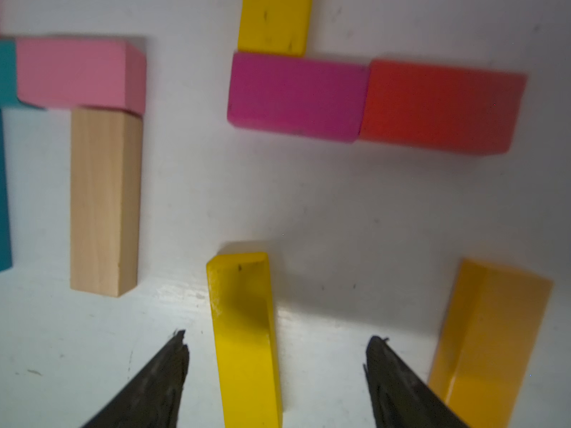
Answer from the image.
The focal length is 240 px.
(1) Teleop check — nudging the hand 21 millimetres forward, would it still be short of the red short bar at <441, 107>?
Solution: Yes.
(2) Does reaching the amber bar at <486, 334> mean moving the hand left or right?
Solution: right
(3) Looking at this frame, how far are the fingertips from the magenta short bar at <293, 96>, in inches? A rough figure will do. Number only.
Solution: 4
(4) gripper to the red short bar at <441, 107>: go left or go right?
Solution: right
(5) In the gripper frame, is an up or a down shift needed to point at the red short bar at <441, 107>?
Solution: up
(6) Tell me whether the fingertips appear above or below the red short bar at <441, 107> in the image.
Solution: Below.
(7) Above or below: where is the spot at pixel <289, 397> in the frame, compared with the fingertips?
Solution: Below.
